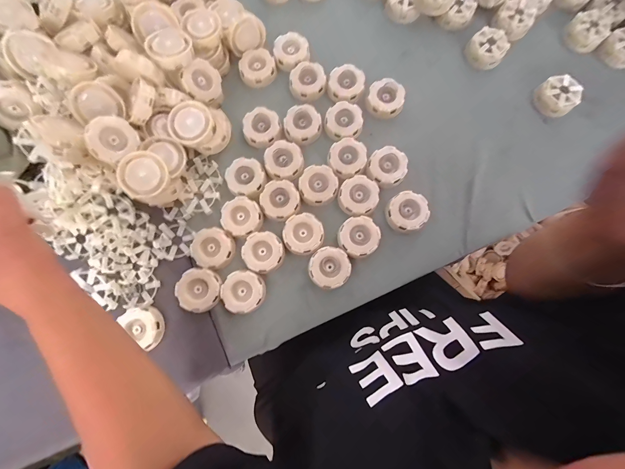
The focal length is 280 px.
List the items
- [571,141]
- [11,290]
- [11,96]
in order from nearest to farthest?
[11,290] → [11,96] → [571,141]

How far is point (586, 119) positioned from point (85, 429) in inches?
29.78

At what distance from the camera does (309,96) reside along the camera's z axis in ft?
1.55

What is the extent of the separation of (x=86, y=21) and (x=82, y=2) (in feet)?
0.15

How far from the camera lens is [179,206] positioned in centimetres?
45.1

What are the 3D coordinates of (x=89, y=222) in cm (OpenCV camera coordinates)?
(-32.7, -1.7, 41.4)

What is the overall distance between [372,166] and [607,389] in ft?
1.14

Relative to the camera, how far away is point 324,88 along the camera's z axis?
47.4cm

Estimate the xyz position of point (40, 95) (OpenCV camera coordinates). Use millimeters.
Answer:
(-369, -189, 382)

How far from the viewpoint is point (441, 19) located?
47.8 centimetres

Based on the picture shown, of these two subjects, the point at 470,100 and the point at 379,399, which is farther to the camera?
the point at 470,100

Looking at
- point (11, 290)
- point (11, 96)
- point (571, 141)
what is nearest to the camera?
point (11, 290)

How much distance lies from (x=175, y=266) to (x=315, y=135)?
0.985 ft

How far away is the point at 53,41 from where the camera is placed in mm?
395

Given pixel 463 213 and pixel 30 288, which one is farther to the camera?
pixel 463 213

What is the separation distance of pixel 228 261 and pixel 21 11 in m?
0.48

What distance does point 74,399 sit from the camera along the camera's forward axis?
26.0cm

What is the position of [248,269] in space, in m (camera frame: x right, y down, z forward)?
(-0.094, 0.051, 0.416)

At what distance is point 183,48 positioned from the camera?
0.41 metres

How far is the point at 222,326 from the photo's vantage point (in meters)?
0.42

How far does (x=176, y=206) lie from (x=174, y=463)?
0.33 m

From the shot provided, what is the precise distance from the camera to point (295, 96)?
48.2cm

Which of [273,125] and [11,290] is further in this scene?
[273,125]
